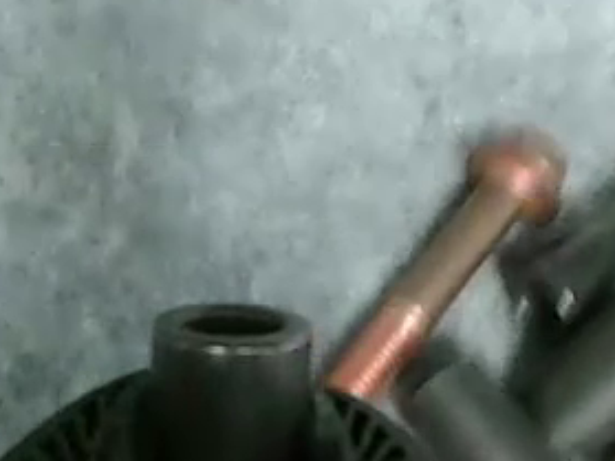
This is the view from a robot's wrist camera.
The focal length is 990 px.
(1) I want to know how far point (x=563, y=290) is from the camera. Roughly is fine.
Solution: Estimated at 0.18 metres.
(2) I want to know how far point (x=486, y=184) is from the camera. Roughly is fine.
Solution: Estimated at 0.19 metres.
(3) I want to know how far point (x=181, y=259) is from the camera. Roughly is fine.
Solution: Estimated at 0.18 metres.
(4) I want to know how far point (x=364, y=314) is from the camera. Roughly is fine.
Solution: Estimated at 0.19 metres.
(5) I want to know how far point (x=219, y=151) is from the camera. Roughly is fine.
Solution: Estimated at 0.20 metres.
(6) I want to know how far point (x=128, y=356) is from the camera. Roughly is fine.
Solution: Estimated at 0.17 metres.
(7) what is distance of point (x=247, y=323) to the camera
Roughly is fine.
Solution: About 0.12 metres.
